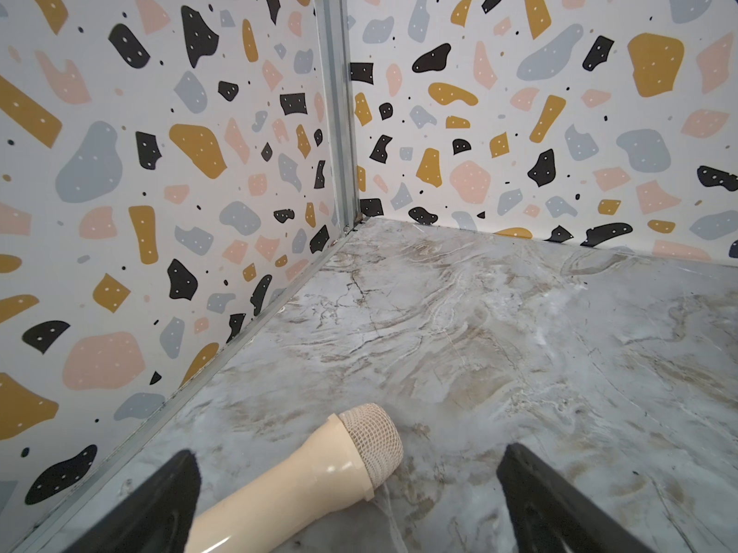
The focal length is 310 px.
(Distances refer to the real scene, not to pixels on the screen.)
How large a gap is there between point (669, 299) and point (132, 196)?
20.33 inches

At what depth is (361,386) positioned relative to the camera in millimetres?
260

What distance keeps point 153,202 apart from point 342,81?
0.31 m

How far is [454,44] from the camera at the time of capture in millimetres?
395

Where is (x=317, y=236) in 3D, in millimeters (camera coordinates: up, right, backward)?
(61, -88, -513)

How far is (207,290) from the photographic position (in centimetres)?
34.1

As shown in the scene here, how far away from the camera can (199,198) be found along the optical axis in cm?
31.4

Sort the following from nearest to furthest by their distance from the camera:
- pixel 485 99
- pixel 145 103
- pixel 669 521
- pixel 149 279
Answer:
pixel 669 521
pixel 145 103
pixel 149 279
pixel 485 99

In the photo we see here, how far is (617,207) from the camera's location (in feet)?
1.35

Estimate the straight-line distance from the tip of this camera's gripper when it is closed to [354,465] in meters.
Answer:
0.09

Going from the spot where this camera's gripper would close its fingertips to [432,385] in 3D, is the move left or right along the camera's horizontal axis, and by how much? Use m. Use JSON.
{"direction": "right", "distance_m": 0.057}

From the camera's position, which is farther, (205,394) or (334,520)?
(205,394)

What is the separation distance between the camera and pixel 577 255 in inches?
15.63

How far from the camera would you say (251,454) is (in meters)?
0.22

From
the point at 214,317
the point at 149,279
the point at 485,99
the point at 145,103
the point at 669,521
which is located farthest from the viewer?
the point at 485,99

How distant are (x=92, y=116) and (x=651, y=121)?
539mm

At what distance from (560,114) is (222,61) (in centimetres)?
38.7

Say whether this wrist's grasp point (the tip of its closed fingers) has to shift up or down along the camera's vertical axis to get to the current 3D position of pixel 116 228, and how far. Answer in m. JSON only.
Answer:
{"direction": "up", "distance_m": 0.090}

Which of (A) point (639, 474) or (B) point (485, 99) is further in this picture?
(B) point (485, 99)

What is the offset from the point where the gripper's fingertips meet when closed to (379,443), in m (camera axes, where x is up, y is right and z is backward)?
(-0.039, 0.011, -0.085)

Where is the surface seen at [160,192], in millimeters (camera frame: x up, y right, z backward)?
(73, -194, -278)

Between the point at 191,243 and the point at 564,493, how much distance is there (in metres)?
0.34

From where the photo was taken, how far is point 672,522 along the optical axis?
0.18 m

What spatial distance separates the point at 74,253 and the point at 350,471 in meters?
0.26

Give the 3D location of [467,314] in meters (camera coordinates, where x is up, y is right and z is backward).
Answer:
(-0.037, 0.101, -0.326)

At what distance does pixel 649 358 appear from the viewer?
271 millimetres

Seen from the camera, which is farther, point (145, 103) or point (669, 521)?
point (145, 103)
